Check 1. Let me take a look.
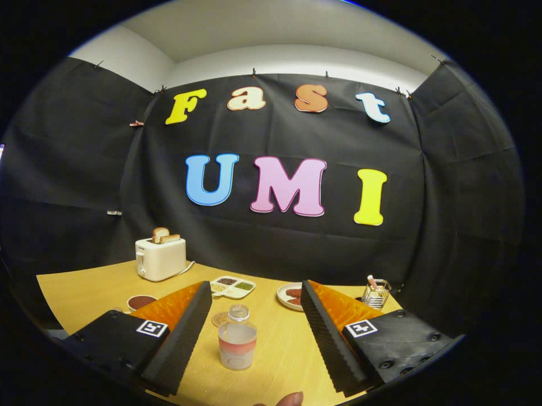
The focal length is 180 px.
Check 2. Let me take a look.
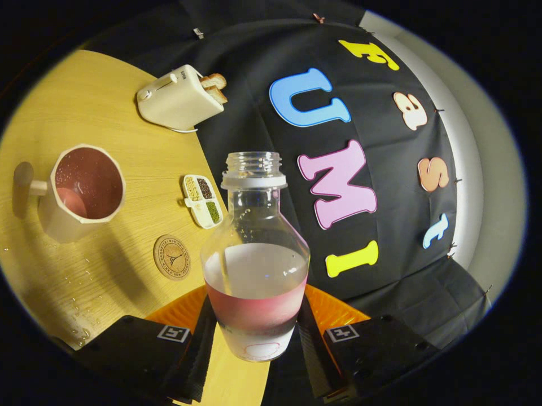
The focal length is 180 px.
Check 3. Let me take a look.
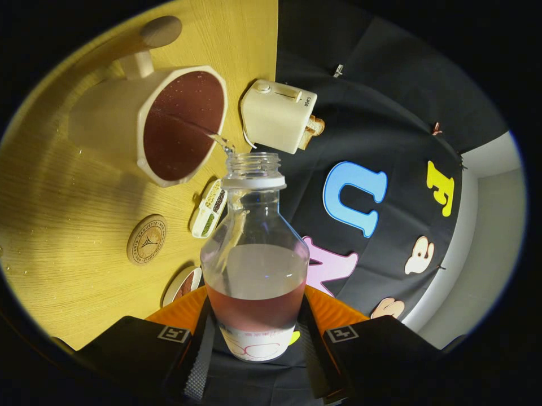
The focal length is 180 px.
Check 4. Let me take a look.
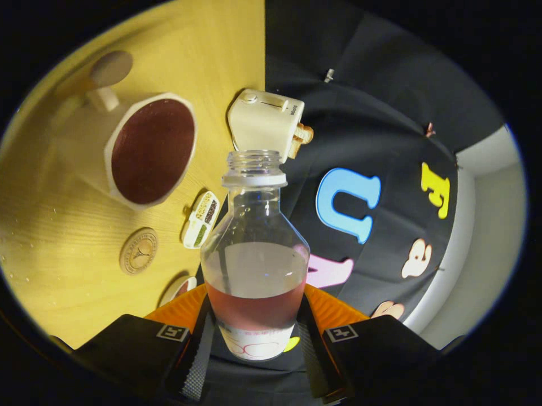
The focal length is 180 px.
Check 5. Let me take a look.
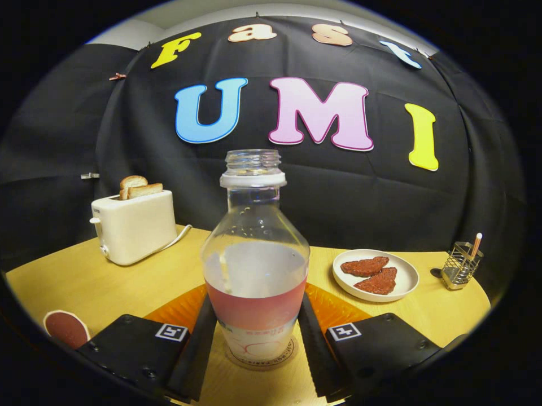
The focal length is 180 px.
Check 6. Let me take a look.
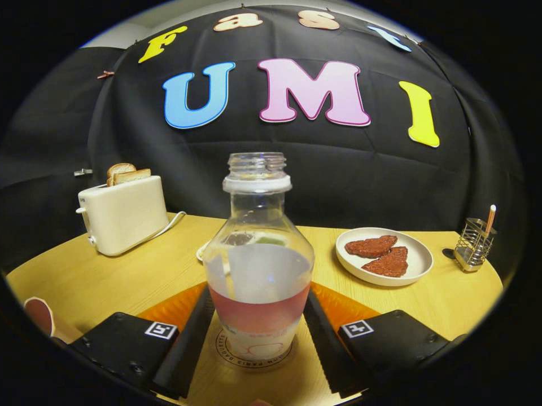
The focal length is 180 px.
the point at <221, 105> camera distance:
544 millimeters
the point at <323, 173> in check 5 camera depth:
578 millimeters
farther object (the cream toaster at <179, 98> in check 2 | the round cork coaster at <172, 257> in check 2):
The cream toaster
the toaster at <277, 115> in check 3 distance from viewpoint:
392 millimeters
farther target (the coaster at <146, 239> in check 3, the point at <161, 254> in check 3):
The point at <161, 254> in check 3
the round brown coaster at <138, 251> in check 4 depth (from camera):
216 millimeters
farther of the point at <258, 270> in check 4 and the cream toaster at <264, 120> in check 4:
The cream toaster at <264, 120> in check 4
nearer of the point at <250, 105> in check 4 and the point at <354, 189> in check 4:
The point at <250, 105> in check 4
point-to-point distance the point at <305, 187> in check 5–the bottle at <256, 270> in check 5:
538 millimeters
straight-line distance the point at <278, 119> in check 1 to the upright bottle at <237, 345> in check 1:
1065 millimeters
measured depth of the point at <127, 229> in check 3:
178 millimeters
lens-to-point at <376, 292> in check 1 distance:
441 millimeters
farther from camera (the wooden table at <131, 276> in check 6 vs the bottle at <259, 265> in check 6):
The wooden table
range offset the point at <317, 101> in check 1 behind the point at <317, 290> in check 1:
783 millimeters
